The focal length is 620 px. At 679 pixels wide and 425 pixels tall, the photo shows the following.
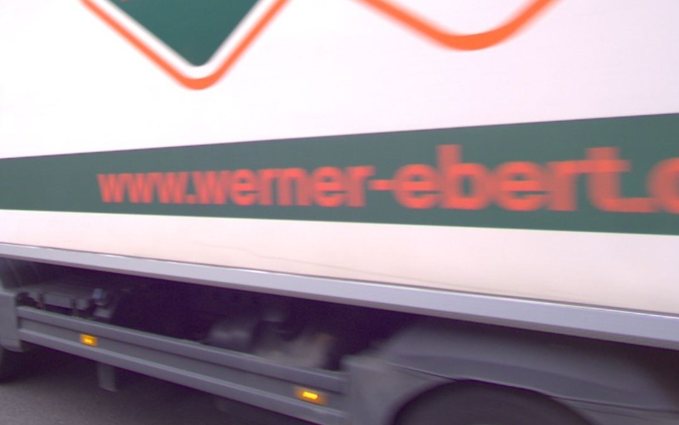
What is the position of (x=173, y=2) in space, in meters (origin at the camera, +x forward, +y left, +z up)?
(2.46, 0.68, 0.85)

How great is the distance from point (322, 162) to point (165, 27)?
3.16ft

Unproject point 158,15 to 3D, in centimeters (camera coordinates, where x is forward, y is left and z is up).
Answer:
(254, 77, 82)

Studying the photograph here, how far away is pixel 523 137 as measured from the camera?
6.18 ft

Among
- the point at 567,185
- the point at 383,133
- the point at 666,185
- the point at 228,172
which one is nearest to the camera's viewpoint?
the point at 666,185

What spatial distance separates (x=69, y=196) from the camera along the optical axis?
3.40 metres

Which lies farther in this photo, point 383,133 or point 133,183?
point 133,183

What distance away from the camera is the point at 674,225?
1.70 m

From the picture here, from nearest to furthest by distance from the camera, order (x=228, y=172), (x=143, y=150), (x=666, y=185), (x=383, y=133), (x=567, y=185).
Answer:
(x=666, y=185)
(x=567, y=185)
(x=383, y=133)
(x=228, y=172)
(x=143, y=150)

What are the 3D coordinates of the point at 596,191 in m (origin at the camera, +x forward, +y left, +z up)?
(1.79, -0.66, 0.06)

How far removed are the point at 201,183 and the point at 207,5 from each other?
2.25 feet

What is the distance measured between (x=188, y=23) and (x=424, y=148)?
109 centimetres

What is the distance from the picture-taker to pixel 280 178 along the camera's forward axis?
234 centimetres

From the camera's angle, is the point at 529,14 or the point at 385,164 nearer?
the point at 529,14

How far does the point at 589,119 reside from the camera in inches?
70.3

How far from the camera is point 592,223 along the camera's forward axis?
5.86 feet

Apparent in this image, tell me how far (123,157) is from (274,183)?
890 millimetres

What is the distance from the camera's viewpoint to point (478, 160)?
195 centimetres

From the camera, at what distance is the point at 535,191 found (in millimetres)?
1872

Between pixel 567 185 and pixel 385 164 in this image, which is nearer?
pixel 567 185

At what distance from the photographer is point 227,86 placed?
243 centimetres

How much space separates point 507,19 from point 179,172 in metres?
1.36

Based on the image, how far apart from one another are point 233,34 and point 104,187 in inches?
39.8
